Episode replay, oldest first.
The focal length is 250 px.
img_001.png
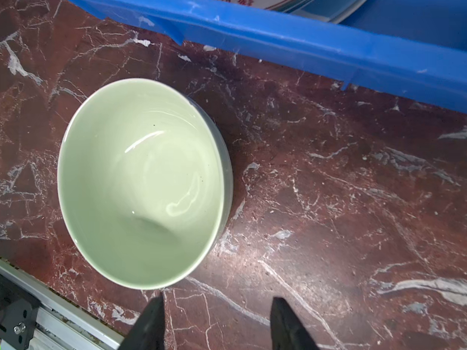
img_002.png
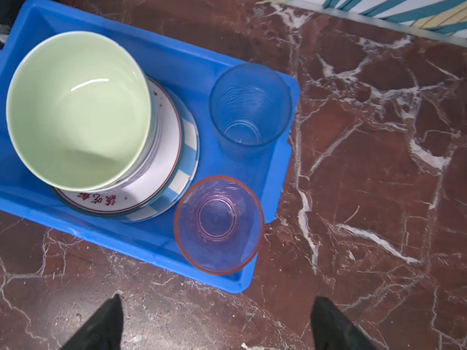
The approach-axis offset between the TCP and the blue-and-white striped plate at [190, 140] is 287 mm.
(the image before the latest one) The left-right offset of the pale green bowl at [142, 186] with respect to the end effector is 75 mm to the left.
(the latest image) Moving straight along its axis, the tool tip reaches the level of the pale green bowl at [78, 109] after 253 mm.
